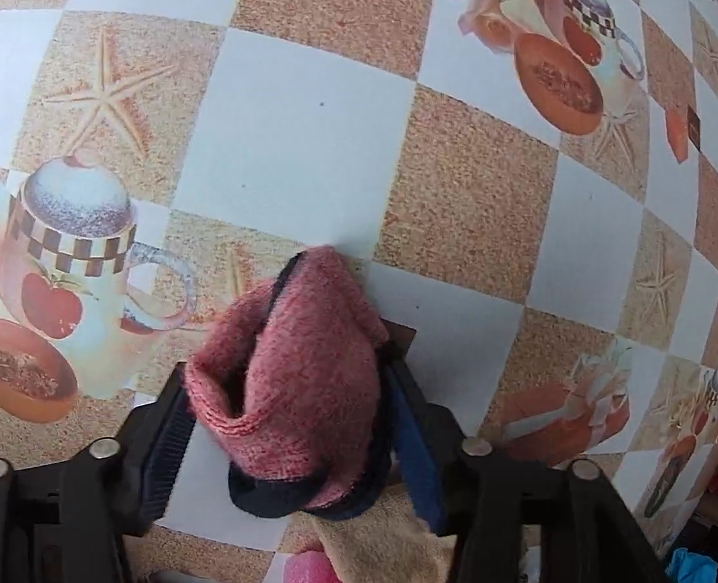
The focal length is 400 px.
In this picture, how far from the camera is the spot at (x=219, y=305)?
117 millimeters

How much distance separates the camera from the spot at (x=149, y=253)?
109 millimeters

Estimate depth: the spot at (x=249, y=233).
116 millimeters

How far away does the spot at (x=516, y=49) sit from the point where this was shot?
127 millimeters

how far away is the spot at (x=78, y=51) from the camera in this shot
89 millimeters

